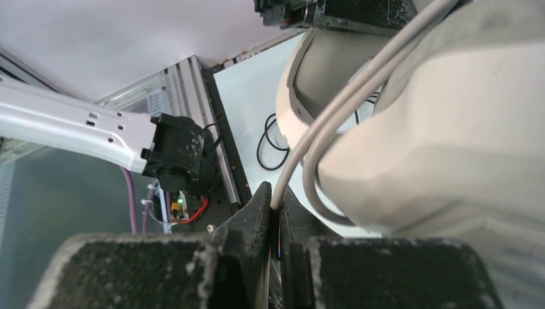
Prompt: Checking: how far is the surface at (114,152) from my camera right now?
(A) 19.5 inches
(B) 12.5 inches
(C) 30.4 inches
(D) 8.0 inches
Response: B

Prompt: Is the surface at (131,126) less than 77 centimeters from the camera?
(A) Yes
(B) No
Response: A

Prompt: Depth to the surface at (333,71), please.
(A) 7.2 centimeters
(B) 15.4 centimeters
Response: B

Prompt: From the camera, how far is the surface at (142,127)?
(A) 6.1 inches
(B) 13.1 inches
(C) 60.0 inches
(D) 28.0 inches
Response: B

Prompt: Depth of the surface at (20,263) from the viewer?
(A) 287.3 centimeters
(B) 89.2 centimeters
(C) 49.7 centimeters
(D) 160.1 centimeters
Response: C

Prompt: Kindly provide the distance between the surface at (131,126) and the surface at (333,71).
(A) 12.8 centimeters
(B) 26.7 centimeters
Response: B

